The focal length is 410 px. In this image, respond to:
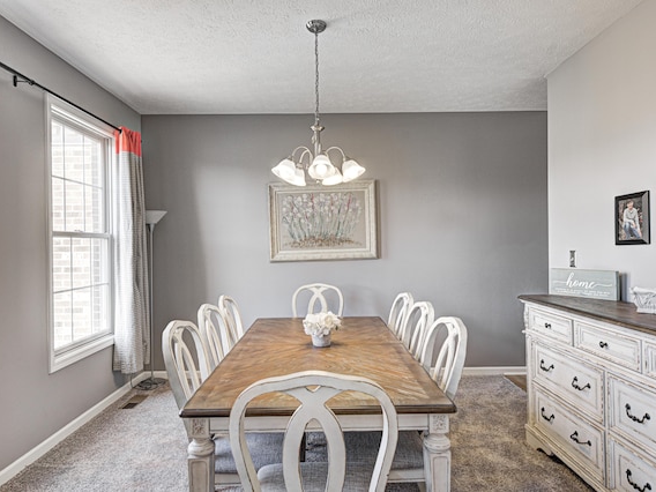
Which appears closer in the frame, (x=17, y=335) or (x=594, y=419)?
(x=594, y=419)

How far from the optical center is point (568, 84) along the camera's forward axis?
293 centimetres

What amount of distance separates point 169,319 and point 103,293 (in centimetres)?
76

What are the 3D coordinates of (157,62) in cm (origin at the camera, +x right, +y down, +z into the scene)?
(-123, -132, 296)

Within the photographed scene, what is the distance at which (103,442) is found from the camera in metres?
2.73

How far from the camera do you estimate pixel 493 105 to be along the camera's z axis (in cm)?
401

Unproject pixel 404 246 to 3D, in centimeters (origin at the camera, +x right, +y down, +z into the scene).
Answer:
(78, 1, 416)

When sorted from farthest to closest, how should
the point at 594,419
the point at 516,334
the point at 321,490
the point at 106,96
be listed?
the point at 516,334 → the point at 106,96 → the point at 594,419 → the point at 321,490

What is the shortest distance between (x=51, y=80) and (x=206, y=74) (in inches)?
40.6

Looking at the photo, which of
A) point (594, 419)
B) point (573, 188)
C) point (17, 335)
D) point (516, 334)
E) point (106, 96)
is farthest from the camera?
point (516, 334)

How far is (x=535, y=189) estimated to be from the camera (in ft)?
13.8

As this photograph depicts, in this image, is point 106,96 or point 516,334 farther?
point 516,334

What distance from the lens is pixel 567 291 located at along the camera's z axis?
2.64 meters

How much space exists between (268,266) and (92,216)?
1597 millimetres

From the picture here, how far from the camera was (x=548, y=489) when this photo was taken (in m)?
2.18

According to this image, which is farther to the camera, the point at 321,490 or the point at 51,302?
the point at 51,302

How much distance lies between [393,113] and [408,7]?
6.14ft

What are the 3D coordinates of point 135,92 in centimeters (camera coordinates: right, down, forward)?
(-166, -132, 354)

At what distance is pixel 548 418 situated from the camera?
8.09 feet

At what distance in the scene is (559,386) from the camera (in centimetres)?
234

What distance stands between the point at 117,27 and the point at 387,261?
2.92 m

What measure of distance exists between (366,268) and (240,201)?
1434 millimetres

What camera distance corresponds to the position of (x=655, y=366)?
1.68 metres
